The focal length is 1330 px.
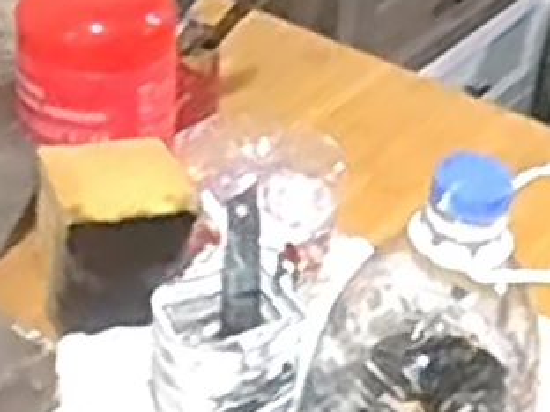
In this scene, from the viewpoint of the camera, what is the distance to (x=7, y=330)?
60.3 cm

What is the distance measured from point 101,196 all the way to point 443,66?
1244mm

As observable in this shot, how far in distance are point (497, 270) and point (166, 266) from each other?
18.7 centimetres

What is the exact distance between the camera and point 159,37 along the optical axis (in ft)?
2.318

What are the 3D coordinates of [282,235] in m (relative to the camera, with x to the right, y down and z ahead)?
(0.004, 0.016, 0.727)

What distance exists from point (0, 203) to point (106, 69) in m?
0.090

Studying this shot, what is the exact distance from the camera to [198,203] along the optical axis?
65.6 cm

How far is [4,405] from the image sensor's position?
57.3 centimetres

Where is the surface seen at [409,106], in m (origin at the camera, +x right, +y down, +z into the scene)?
(0.090, -0.067, 0.898)

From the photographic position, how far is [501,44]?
1.970 metres

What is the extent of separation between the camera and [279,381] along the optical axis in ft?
1.987

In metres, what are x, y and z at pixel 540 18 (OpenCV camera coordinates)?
(0.403, -0.285, 2.048)

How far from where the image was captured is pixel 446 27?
1788 millimetres

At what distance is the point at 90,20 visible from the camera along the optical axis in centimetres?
69.5

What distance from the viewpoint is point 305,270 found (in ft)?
2.227
